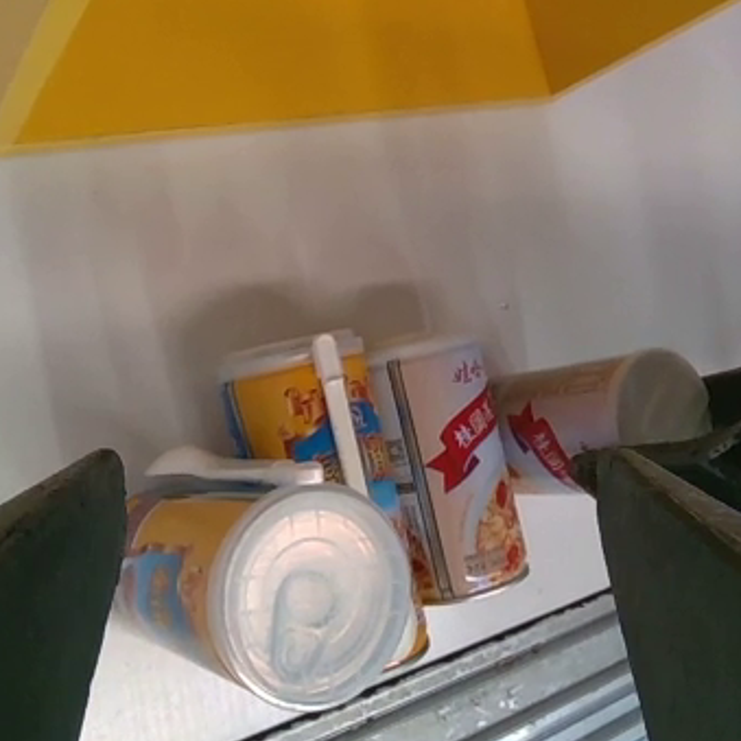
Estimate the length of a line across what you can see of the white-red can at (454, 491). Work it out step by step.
Physical size: about 11.9 cm
Opposite edges: (420, 338), (477, 594)
Size in pixels = sqrt((477 - 420)^2 + (594 - 338)^2) = 262 px
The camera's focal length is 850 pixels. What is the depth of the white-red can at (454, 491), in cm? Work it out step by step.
Depth = focal length * physical size / size in pixels = 850 * 11.9 / 262 = 38.6 cm
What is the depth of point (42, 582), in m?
0.112
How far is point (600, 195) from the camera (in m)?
0.555
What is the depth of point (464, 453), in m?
0.388
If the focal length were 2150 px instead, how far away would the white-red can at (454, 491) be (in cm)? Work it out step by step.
Depth = focal length * physical size / size in pixels = 2150 * 11.9 / 262 = 97.7 cm
